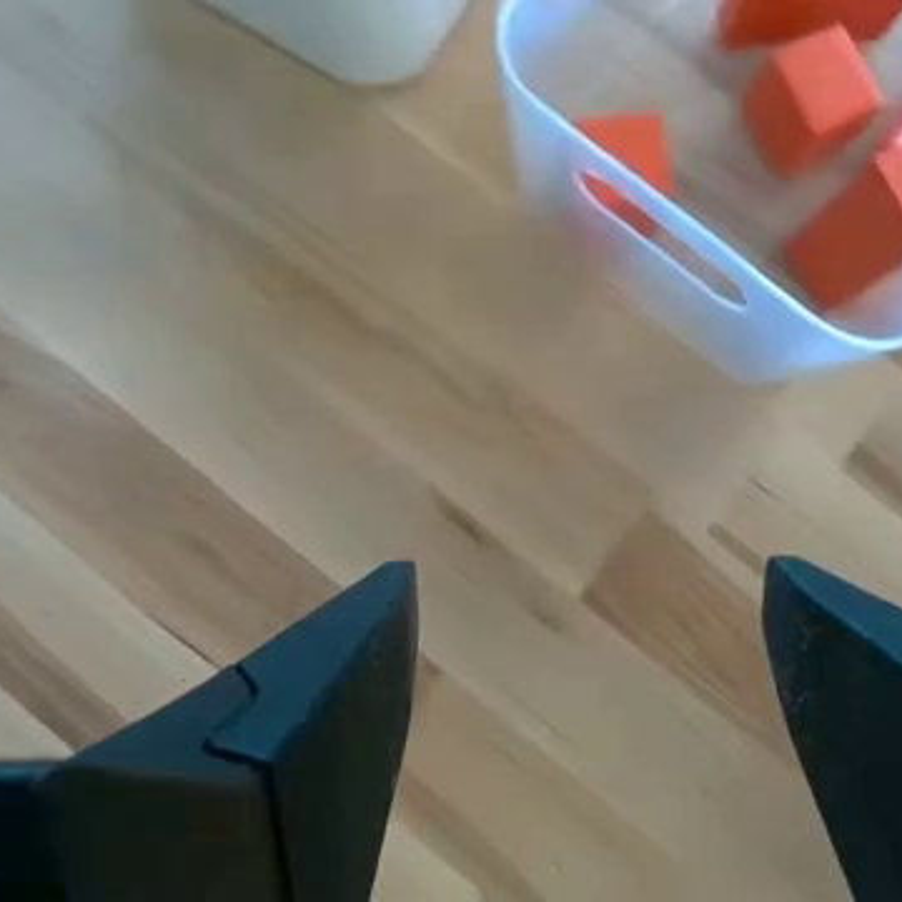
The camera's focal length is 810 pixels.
* **fingertips to the white bin at [597, 53] along approach axis:** 9.3in.
* **the white bin at [597, 53] vertical misalignment, end effector frame:** 3.5in up.
